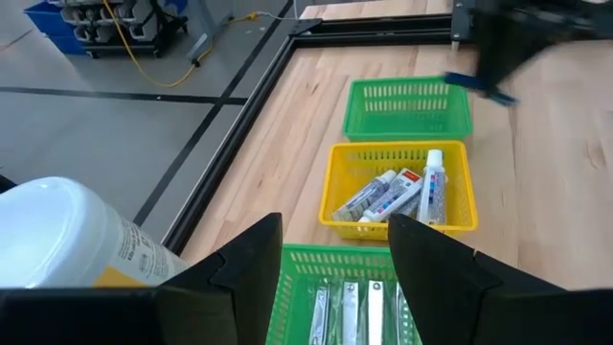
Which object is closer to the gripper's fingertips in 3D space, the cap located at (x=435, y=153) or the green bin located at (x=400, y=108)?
the cap
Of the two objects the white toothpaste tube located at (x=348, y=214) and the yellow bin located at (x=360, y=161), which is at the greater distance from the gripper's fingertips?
the yellow bin
